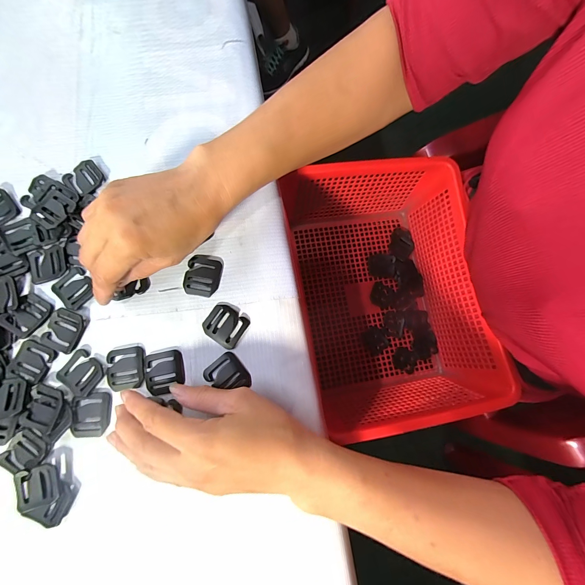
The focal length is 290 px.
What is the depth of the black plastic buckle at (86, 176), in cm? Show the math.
Edge pixels: (69, 188), (96, 162)
True size ≈ 3.6 cm
Apparent size = sqrt((96 - 69)^2 + (188 - 162)^2) = 37 px
Depth = focal length * true size / apparent size = 290 * 3.6 / 37 = 28.2 cm
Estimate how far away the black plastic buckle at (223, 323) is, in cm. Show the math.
Edge pixels: (209, 313), (242, 336)
True size ≈ 3.5 cm
Apparent size = sqrt((242 - 209)^2 + (336 - 313)^2) = 40 px
Depth = focal length * true size / apparent size = 290 * 3.5 / 40 = 25.4 cm
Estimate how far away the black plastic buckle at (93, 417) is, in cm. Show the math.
Edge pixels: (95, 391), (95, 437)
True size ≈ 3.9 cm
Apparent size = 437 - 391 = 46 px
Depth = focal length * true size / apparent size = 290 * 3.9 / 46 = 24.6 cm
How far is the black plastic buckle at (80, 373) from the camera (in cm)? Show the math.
Edge pixels: (97, 358), (69, 391)
True size ≈ 3.6 cm
Apparent size = sqrt((97 - 69)^2 + (391 - 358)^2) = 43 px
Depth = focal length * true size / apparent size = 290 * 3.6 / 43 = 24.3 cm
